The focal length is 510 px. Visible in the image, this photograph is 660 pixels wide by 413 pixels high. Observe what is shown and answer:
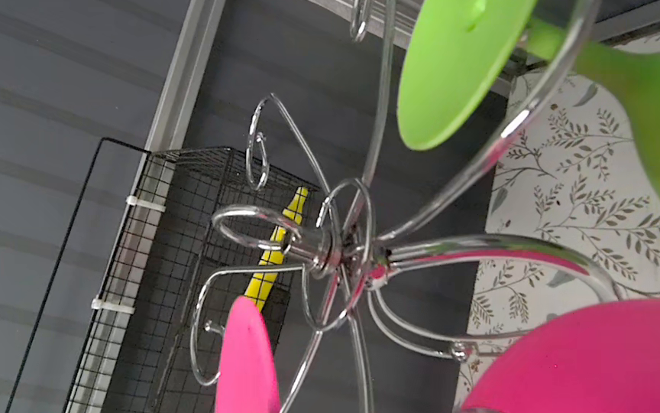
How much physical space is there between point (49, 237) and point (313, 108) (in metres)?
0.294

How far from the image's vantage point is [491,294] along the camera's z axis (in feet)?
1.890

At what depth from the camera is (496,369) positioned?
0.514ft

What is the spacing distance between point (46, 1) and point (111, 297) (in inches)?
10.47

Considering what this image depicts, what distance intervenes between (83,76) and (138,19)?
0.252 ft

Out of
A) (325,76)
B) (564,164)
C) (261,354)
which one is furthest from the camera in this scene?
(325,76)

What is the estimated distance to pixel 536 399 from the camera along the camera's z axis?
0.141 m

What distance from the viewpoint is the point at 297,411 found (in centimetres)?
55.7

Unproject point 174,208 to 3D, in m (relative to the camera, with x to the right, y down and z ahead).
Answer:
(-0.152, 0.001, 0.483)

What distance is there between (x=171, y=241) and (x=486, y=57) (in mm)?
413

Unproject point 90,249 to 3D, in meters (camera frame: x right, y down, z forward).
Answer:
(-0.225, 0.037, 0.464)

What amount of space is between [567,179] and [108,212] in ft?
1.454

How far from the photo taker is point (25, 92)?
44.0 cm

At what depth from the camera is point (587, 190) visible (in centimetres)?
50.4

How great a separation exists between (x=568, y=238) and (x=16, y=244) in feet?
1.661

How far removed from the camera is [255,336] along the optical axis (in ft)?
0.359

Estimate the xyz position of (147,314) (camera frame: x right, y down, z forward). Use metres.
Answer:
(-0.172, 0.093, 0.472)

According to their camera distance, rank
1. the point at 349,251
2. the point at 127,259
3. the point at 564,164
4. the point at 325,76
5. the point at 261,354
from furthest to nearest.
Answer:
the point at 325,76 > the point at 564,164 > the point at 127,259 > the point at 349,251 > the point at 261,354

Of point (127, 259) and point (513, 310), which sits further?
point (513, 310)

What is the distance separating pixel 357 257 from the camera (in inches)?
7.73

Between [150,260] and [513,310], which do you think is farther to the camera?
[513,310]

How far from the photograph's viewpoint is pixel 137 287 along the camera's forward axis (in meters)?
0.460

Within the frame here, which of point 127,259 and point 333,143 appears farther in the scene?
point 333,143
